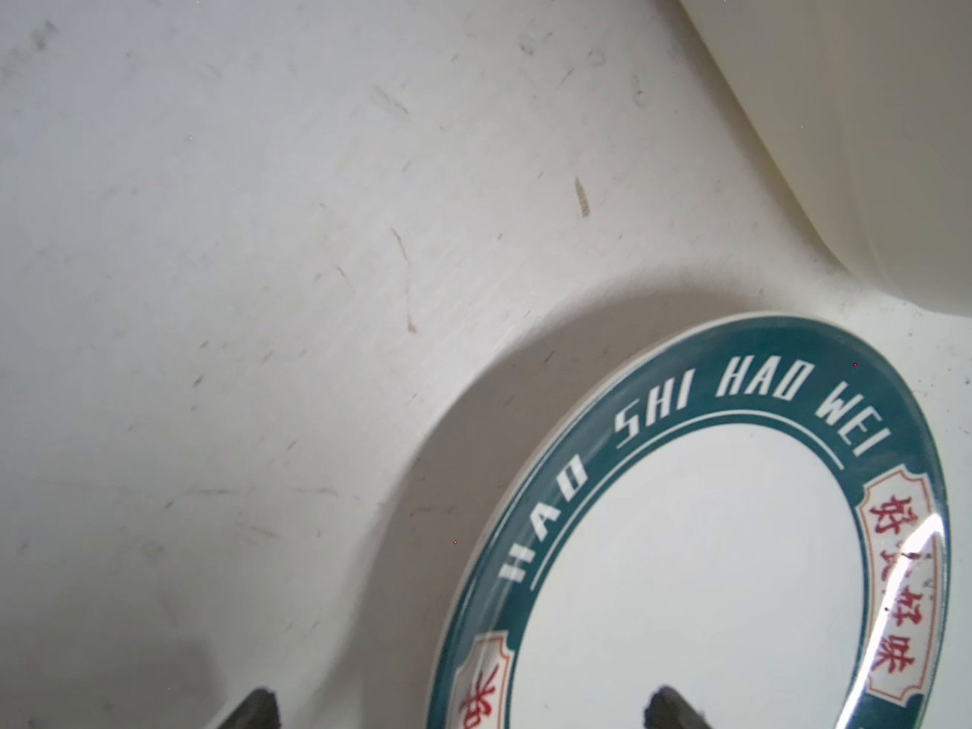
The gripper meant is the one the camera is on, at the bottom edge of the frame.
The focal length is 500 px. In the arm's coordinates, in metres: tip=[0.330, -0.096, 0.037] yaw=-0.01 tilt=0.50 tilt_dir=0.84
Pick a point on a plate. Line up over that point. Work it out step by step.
Plate: at (709, 548)
Spot straight below the gripper: (439, 683)
Error right in the image ~ 0.090 m
Error up in the image ~ 0.011 m
Image right, in the arm's axes = (cos(yaw), sin(yaw)) = (cos(-0.01), sin(-0.01)) = (1.000, -0.010)
Image up, in the arm's axes = (-sin(yaw), cos(yaw)) = (0.010, 1.000)
Move = error right * image right + error up * image up = 0.090 * (1.000, -0.010) + 0.011 * (0.010, 1.000) = (0.090, 0.010) m
New position = tip + move = (0.330, -0.096) + (0.090, 0.010) = (0.420, -0.086) m
Distance to move = sqrt(0.090**2 + 0.010**2) = 0.091 m
Already lined up (within 0.02 m)? 0.091 >= 0.02, so no
